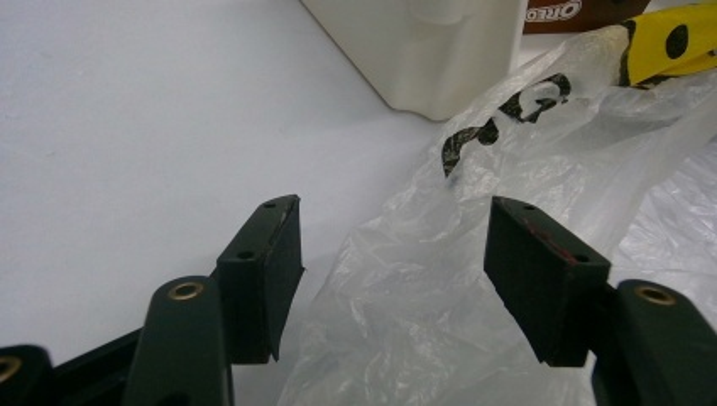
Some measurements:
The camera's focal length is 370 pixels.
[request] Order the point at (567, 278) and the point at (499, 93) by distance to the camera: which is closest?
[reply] The point at (567, 278)
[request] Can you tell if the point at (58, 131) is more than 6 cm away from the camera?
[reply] Yep
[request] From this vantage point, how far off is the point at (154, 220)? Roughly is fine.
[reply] 13 cm
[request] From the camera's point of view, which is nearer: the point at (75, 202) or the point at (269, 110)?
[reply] The point at (75, 202)
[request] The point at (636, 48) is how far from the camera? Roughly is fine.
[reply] 13 cm
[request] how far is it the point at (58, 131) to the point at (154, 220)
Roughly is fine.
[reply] 7 cm
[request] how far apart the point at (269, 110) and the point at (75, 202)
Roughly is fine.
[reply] 9 cm
